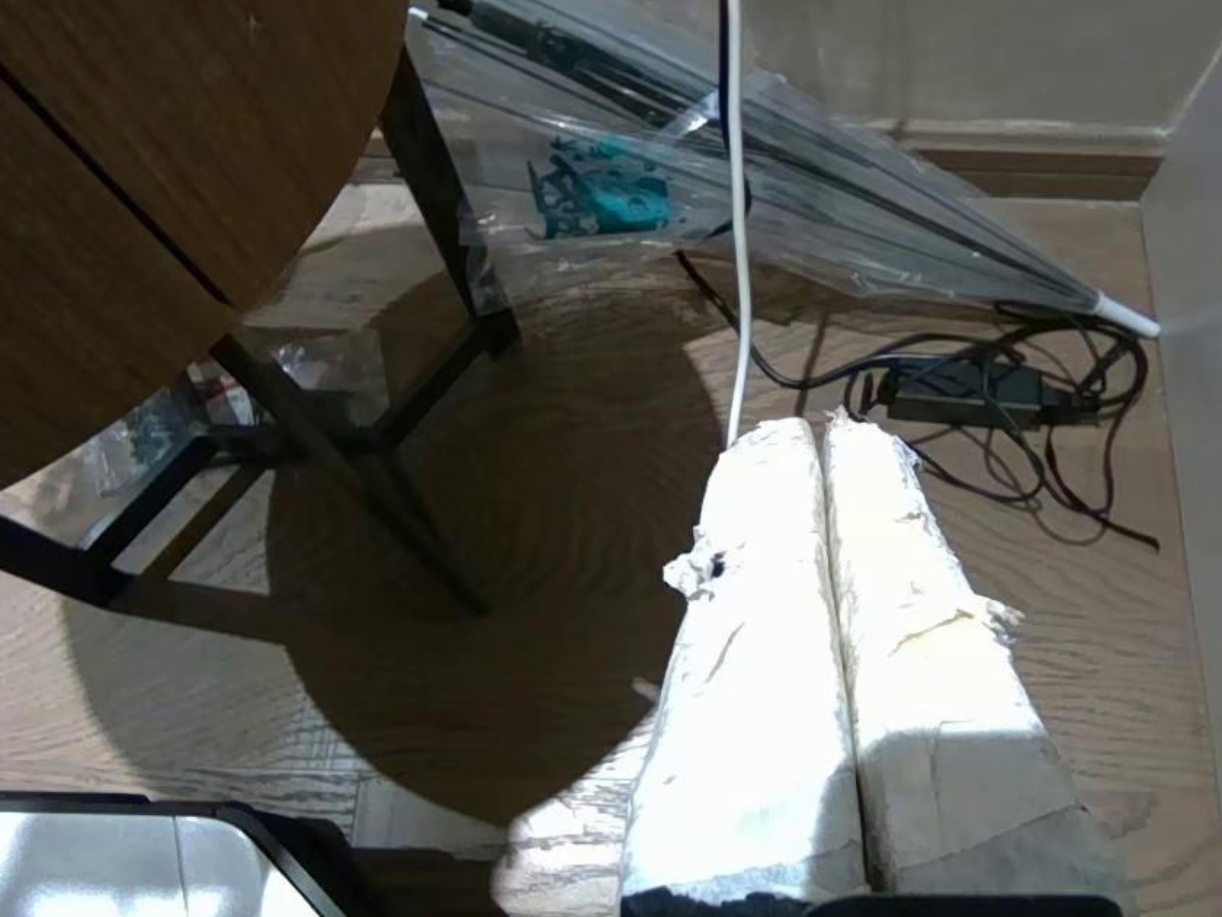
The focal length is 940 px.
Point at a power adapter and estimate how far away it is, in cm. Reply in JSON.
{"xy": [942, 390], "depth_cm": 56.7}
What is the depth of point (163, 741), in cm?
50.4
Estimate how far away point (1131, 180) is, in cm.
61.2
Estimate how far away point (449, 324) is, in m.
0.595
